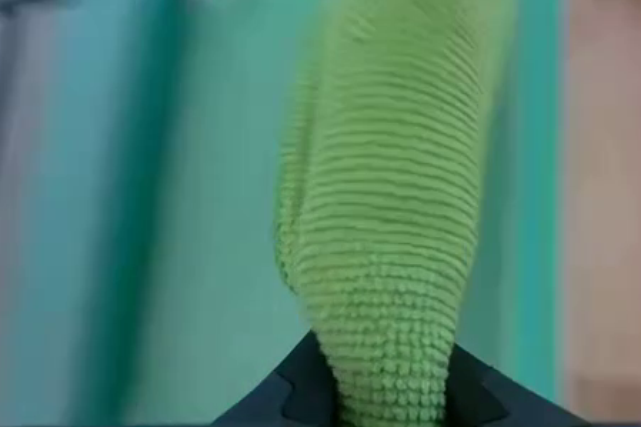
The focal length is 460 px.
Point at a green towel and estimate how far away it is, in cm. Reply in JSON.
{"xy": [380, 192], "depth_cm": 8.4}
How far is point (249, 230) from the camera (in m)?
0.217
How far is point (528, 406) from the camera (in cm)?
6.2
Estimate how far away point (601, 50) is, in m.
0.182
